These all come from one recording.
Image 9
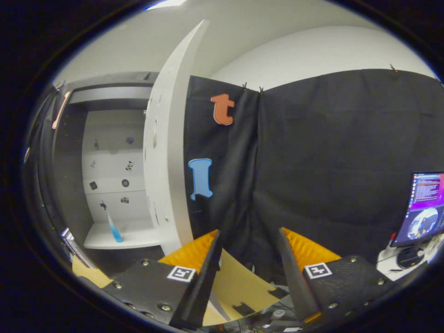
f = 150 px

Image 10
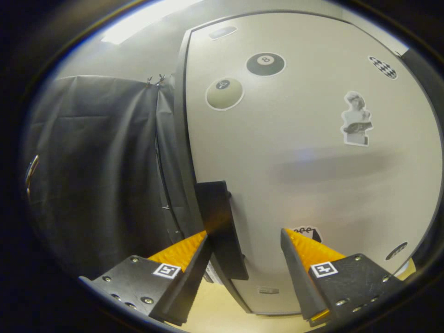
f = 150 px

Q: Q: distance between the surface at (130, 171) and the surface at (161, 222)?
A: Roughly 42.4 cm.
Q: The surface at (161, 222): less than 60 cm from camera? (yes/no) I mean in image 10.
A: No.
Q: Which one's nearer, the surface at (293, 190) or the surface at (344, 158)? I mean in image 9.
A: The surface at (344, 158).
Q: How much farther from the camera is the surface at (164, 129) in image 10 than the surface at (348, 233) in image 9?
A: 30.0 cm.
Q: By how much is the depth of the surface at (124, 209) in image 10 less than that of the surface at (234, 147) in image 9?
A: 29.0 cm.
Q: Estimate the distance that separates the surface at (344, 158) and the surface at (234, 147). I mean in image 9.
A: Roughly 70.5 cm.
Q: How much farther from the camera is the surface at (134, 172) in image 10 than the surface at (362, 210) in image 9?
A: 36.2 cm.
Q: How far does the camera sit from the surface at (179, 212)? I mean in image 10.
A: Roughly 81.0 cm.
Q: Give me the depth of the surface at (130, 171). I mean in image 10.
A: Roughly 79.1 cm.
